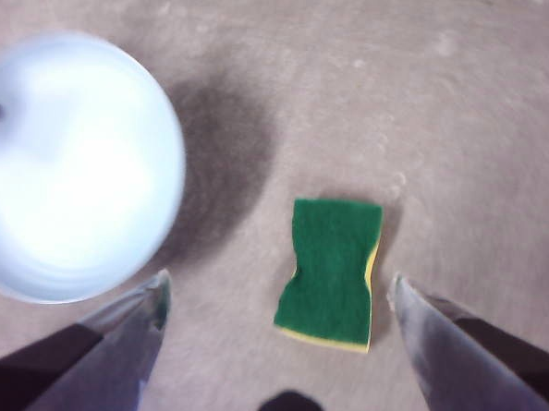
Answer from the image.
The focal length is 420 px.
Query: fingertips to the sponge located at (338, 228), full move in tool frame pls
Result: 4.1 centimeters to the right, then 5.3 centimeters down, then 16.1 centimeters forward.
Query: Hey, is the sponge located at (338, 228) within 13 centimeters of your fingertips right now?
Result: No.
